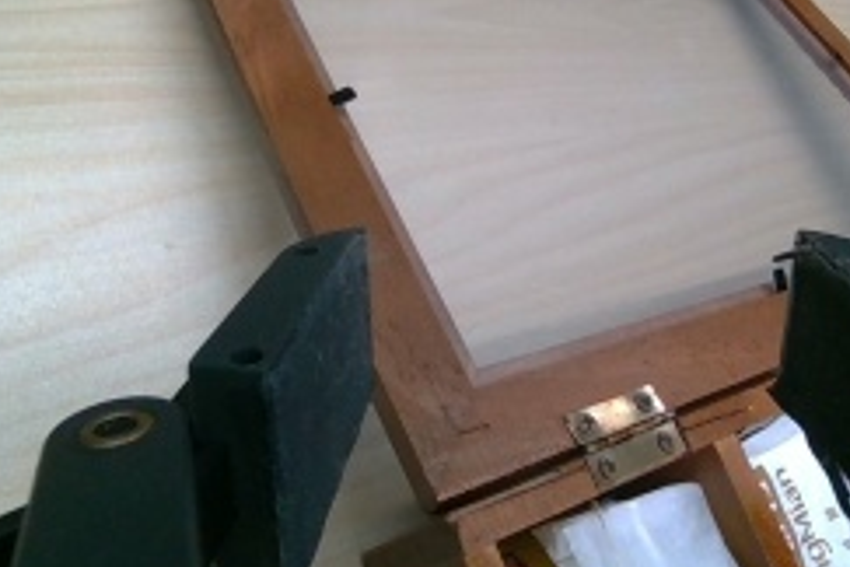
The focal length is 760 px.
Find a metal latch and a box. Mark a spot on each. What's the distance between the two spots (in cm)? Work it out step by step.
Metal latch: pixel (627, 432), depth ≈ 15.2 cm
Box: pixel (564, 99), depth ≈ 26.6 cm
Gap in the image plane ≈ 8.9 cm
Depth gap = 26.6 - 15.2 = 11.4 cm
Straight-line distance = √(gap in the image plane² + depth gap²) = √(8.9² + 11.4²) = 14.5 cm
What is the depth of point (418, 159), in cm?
22.4
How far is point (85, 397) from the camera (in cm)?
15.5
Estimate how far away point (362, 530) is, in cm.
16.8
